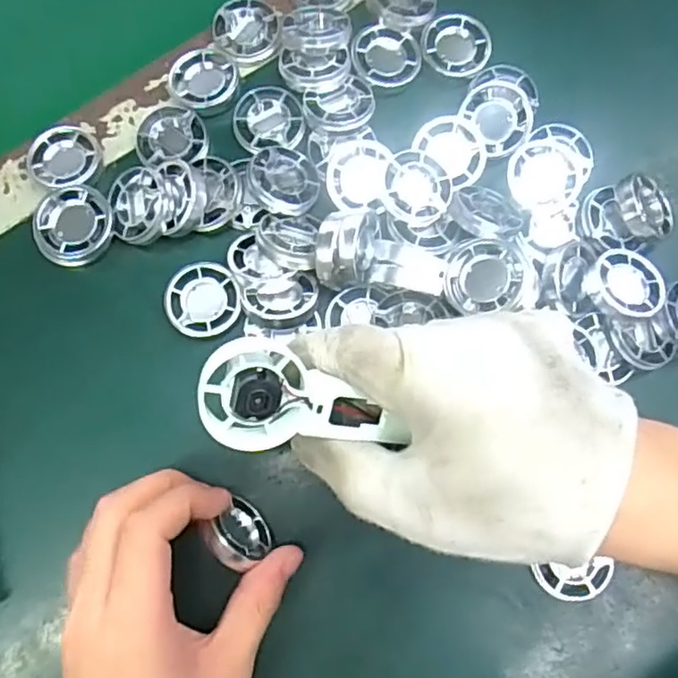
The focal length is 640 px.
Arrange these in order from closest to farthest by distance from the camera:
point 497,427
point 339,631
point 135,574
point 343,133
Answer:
1. point 497,427
2. point 135,574
3. point 339,631
4. point 343,133

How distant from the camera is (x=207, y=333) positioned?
0.326m

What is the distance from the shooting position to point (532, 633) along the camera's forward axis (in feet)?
1.026

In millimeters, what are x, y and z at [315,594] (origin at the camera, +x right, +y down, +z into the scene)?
(-12, 126, 314)

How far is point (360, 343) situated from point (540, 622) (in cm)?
19.2

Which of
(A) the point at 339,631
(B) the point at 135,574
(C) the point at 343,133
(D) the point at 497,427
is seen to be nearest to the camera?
(D) the point at 497,427

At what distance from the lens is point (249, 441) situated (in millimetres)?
227

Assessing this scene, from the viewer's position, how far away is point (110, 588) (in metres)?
0.252

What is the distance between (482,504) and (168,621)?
0.443 ft

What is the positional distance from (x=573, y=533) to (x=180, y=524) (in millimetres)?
154

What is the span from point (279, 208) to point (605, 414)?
19.2 centimetres

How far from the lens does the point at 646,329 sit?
1.078ft

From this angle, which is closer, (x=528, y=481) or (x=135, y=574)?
(x=528, y=481)

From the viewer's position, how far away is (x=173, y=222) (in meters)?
0.327

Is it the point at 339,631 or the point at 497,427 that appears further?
the point at 339,631

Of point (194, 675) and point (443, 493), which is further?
point (194, 675)

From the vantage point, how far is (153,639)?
0.246 m

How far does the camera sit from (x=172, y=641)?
0.819 feet

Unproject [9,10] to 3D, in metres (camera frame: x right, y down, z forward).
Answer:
(-0.206, -0.205, 0.397)

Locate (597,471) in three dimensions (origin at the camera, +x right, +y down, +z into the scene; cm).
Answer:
(8.5, 4.4, 20.8)

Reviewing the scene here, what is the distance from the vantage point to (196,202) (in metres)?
0.328

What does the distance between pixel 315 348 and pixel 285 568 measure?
0.117 metres

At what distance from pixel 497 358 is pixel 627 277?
151 mm
